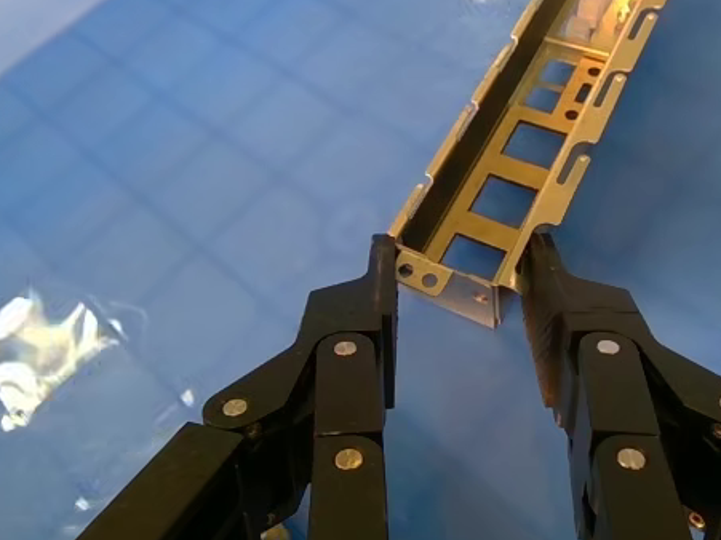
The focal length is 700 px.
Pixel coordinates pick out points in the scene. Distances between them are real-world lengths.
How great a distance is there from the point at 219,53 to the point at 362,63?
5.4 cm

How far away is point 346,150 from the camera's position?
0.21m

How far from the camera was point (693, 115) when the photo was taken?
0.19m

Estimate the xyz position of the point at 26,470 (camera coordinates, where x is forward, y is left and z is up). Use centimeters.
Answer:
(18.4, 8.4, -5.1)

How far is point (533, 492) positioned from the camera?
15.0 cm

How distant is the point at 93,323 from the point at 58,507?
0.05m

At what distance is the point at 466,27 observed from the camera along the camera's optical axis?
224 mm

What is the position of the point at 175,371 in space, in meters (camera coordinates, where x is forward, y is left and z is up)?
(0.188, 0.048, -0.026)

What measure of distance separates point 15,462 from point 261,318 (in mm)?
71

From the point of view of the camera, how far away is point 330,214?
0.20 m

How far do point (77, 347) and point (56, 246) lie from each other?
38 mm

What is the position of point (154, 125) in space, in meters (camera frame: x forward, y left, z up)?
(0.235, 0.067, 0.048)

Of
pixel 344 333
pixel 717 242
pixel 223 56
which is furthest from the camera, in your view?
pixel 223 56

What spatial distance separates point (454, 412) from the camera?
16.3 cm

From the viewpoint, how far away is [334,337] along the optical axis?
0.12 metres

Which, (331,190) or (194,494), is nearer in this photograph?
(194,494)

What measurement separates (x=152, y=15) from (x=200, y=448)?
8.33 inches

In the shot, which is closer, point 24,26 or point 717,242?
point 717,242

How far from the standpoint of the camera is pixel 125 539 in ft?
0.28

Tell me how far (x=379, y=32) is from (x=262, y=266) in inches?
3.63

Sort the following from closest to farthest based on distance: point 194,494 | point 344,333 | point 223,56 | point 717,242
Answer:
point 194,494
point 344,333
point 717,242
point 223,56

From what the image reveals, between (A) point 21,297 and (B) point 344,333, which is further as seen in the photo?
(A) point 21,297

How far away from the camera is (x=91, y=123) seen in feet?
0.80
